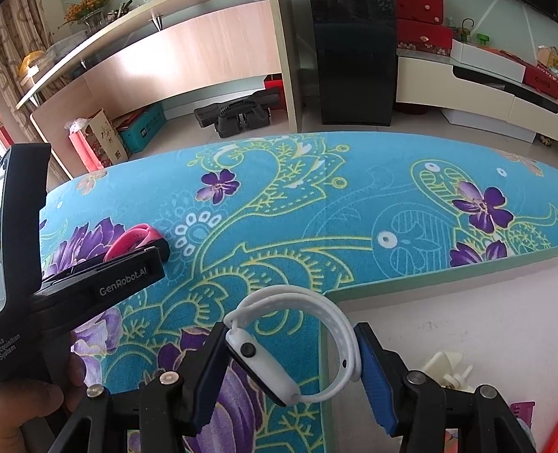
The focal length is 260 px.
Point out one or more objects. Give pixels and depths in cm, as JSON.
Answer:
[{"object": "tray", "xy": [460, 304], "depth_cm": 13.4}, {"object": "white smartwatch", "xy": [286, 351], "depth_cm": 14.4}]

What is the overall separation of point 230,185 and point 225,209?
0.097 ft

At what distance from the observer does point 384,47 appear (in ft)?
2.566

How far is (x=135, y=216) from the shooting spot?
245 millimetres

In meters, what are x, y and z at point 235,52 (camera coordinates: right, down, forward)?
(-0.210, -0.834, 1.020)

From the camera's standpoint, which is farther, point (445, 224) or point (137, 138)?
point (137, 138)

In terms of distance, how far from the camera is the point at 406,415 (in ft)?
0.174

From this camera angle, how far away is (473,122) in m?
0.982

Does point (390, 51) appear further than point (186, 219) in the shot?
Yes

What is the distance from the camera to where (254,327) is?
15.6cm

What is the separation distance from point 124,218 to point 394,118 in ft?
4.016

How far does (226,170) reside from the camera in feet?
0.821

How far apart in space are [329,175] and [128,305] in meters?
0.204

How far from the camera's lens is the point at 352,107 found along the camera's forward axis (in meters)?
1.021

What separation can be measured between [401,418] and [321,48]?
3.626ft

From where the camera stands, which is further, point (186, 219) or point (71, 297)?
point (186, 219)

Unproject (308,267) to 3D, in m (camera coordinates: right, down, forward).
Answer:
(0.020, 0.028, 0.174)

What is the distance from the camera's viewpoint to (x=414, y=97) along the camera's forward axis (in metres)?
0.942
